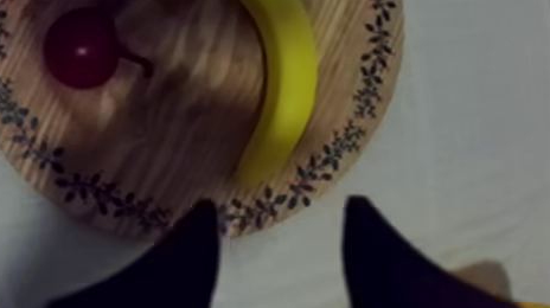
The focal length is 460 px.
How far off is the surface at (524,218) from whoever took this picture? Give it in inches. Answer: ~16.2 in
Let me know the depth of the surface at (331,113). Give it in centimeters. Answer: ~31.3 cm
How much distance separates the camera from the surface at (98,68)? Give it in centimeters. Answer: ~23.4 cm
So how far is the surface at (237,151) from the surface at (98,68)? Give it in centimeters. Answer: ~10.7 cm
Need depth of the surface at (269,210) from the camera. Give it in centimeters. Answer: ~30.5 cm
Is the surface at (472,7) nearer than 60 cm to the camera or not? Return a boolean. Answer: True
